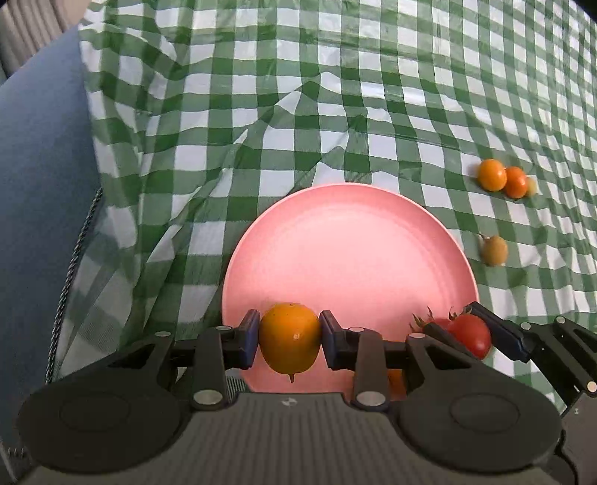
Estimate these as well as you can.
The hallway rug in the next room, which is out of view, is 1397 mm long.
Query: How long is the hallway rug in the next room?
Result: 1397 mm
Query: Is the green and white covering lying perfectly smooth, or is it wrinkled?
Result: It is wrinkled, with creases and folds running across it.
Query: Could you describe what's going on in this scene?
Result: A black gripper is holding a small round orange fruit, which looks like a tomato, over a pink plate. The plate sits on a green and white checked cloth, with a few more small orange and red fruits nearby. A blue-grey fabric surface with a corded edge is visible on the left.
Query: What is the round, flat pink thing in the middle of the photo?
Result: It looks like a pink plate.
Query: Find the distance between the spot at pixel x=422, y=303 and the camera. Don't use digits.
Result: twenty centimetres
Query: How much farther into the scene does the checked cloth at x=261, y=112 lie than the pink plate at x=351, y=239? Don't use digits.
Result: seven centimetres
